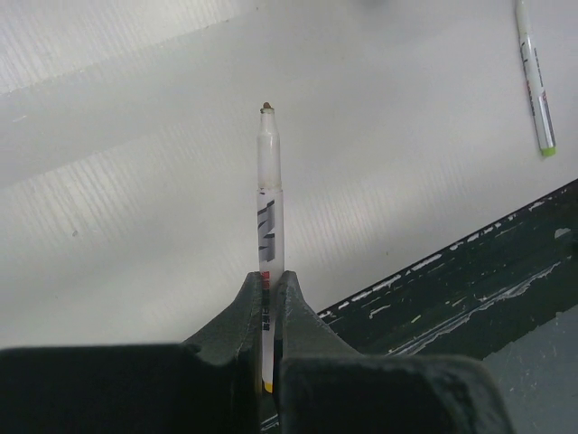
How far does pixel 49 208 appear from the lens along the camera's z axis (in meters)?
0.213

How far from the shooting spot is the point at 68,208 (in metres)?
0.216

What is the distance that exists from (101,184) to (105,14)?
0.101m

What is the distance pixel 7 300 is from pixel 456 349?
33.6 centimetres

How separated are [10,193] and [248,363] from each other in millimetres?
219

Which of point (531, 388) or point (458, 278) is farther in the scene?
point (531, 388)

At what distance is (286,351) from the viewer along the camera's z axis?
0.236 feet

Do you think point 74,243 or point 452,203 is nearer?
point 74,243

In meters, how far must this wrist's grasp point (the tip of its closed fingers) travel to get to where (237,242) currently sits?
0.103

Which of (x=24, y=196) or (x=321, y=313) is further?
(x=321, y=313)

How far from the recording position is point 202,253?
0.241 m

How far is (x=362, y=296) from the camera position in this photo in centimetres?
27.6

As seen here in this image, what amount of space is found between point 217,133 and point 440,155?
173 millimetres

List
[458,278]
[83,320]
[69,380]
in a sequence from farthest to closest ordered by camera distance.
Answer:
[458,278] → [83,320] → [69,380]

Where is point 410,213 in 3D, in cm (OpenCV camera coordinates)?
(9.3, -0.5, 27.8)

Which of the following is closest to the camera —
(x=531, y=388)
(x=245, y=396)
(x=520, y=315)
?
(x=245, y=396)

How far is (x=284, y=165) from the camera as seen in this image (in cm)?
24.6

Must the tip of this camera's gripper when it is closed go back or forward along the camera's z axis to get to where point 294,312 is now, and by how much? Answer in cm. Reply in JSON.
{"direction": "back", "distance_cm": 5.0}

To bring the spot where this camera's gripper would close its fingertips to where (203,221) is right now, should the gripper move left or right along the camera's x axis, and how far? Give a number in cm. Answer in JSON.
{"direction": "left", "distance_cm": 5.3}

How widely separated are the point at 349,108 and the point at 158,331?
0.206m

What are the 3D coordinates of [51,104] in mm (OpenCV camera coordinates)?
(-144, -68, 205)

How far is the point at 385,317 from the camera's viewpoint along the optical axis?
11.21 inches

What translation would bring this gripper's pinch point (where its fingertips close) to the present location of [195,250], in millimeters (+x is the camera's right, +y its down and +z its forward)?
(-59, -4, 92)

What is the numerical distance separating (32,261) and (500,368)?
1.281 ft

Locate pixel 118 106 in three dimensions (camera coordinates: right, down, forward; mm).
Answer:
(-108, -70, 215)

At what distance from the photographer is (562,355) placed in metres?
0.340

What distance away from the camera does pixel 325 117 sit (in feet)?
0.815
